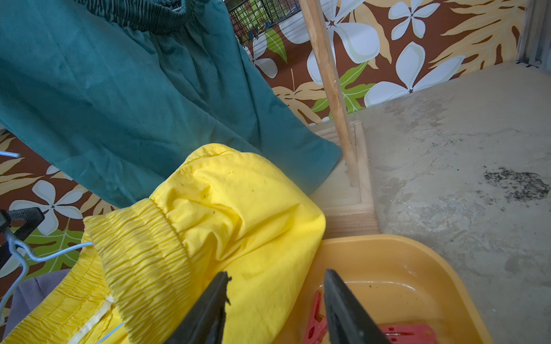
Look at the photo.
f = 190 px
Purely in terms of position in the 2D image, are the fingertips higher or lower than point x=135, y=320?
The fingertips are higher in the 2D image.
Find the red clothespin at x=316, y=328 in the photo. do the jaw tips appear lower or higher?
In the photo, the jaw tips appear higher than the red clothespin at x=316, y=328.
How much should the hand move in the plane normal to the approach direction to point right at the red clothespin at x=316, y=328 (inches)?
It's 1.8 inches right and 5.9 inches down in the gripper's frame.
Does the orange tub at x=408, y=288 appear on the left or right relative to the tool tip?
Right for the orange tub at x=408, y=288.
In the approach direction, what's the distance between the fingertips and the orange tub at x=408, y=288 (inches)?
About 2.8 inches, forward only.
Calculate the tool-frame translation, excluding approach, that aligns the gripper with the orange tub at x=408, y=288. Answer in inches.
Aligning the claw with the orange tub at x=408, y=288 in the gripper's frame takes 5.6 inches right and 4.3 inches down.
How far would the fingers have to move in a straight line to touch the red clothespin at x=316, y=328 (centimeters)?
Something like 16.6 centimeters.
